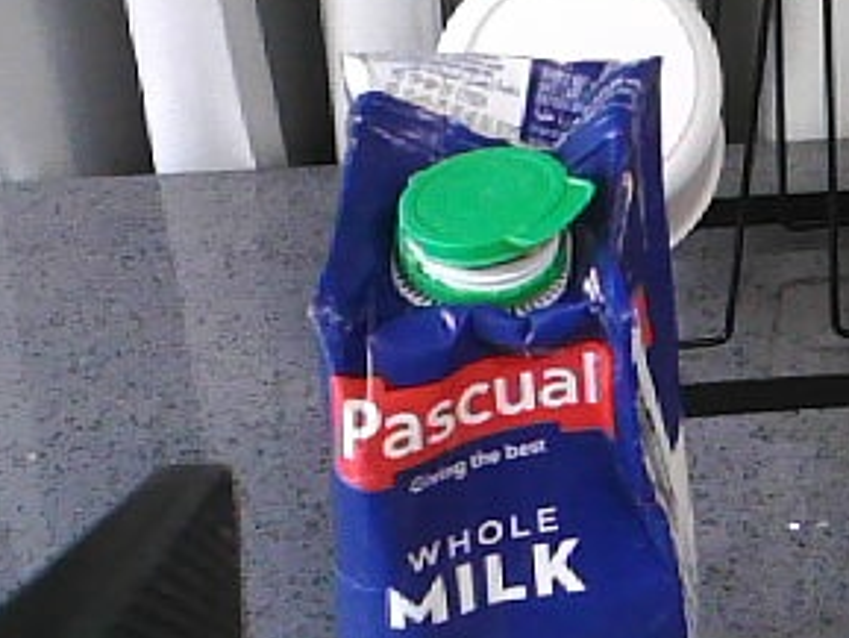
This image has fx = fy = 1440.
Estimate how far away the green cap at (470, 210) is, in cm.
24.0
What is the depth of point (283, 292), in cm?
57.3
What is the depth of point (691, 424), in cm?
49.6
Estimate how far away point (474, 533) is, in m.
0.253
